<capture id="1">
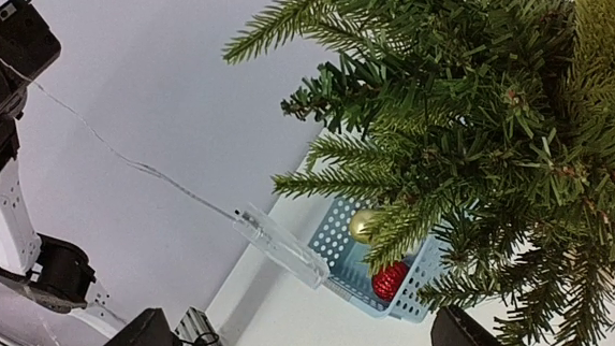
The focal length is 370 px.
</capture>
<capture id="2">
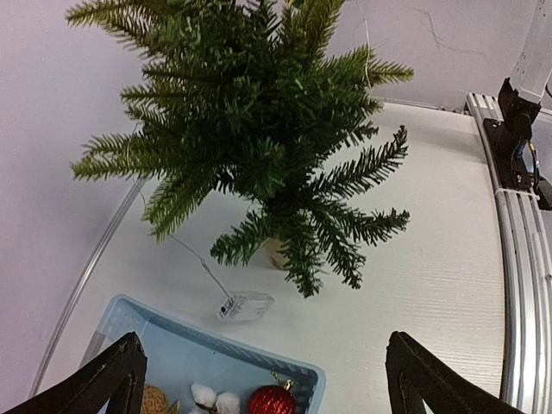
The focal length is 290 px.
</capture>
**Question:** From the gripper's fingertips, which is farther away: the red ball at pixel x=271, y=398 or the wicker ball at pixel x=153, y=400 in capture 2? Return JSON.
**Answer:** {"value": "wicker ball"}

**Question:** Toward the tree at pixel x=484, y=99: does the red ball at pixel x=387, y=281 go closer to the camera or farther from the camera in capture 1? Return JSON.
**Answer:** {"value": "closer"}

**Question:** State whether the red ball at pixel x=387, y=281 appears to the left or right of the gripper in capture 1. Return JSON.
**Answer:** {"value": "right"}

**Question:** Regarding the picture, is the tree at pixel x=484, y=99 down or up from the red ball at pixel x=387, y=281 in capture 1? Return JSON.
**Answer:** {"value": "up"}

